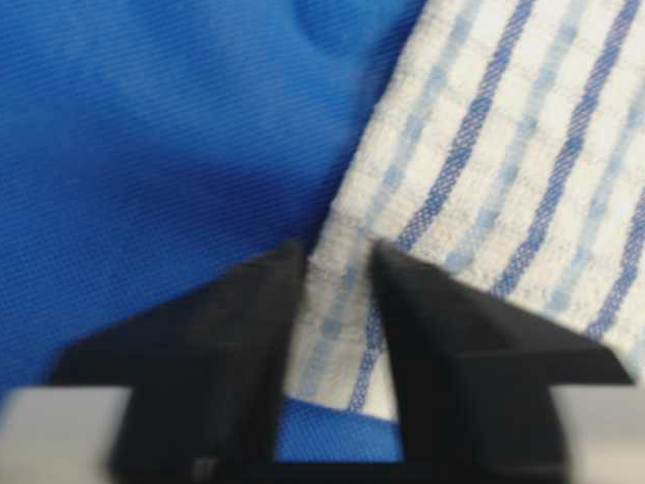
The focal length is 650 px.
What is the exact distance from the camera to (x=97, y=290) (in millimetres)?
149

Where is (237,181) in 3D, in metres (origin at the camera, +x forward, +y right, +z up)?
(0.153, -0.020, 0.014)

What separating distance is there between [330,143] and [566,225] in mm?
65

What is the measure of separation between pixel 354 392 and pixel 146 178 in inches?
3.08

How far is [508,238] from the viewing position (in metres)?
0.167

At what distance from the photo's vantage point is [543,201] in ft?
0.550

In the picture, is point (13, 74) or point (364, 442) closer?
point (13, 74)

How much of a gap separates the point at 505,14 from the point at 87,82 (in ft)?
0.329

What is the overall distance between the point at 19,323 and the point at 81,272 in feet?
0.059

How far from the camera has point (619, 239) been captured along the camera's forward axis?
173 millimetres

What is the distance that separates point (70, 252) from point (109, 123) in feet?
0.100

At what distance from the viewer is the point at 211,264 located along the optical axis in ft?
0.507

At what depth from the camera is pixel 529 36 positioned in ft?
0.532

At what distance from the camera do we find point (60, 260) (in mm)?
147

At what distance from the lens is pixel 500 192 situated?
16.5 centimetres

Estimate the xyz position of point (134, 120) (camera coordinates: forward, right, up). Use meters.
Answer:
(0.146, -0.042, 0.027)

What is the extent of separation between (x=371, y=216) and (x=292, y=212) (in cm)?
1.9

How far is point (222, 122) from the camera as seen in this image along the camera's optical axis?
151 millimetres

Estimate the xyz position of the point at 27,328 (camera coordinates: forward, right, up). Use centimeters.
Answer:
(14.7, -6.7, -2.0)
